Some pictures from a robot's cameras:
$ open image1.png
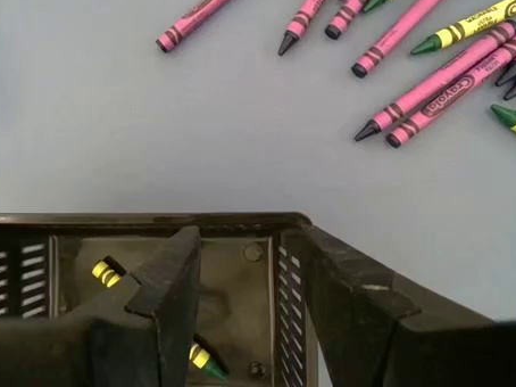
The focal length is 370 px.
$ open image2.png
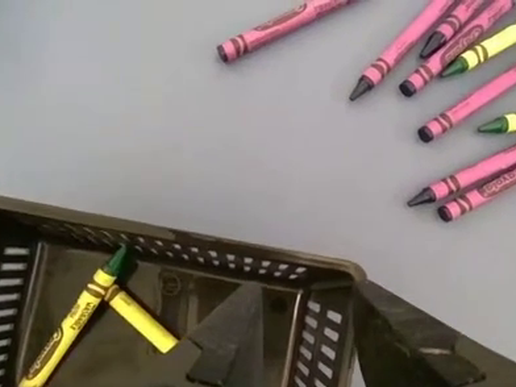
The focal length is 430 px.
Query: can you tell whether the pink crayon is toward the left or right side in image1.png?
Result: right
